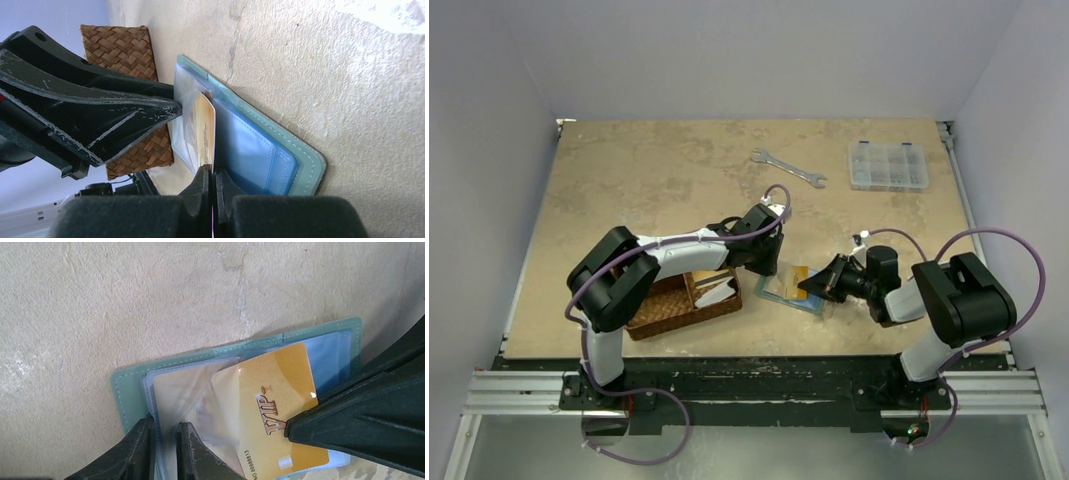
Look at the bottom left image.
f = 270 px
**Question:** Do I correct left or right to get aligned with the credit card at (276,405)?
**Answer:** right

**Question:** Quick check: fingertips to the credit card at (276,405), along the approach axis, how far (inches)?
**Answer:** approximately 0.6 inches

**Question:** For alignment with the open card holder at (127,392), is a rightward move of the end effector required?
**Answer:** no

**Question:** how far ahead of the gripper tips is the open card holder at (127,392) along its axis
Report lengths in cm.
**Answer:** approximately 1.4 centimeters

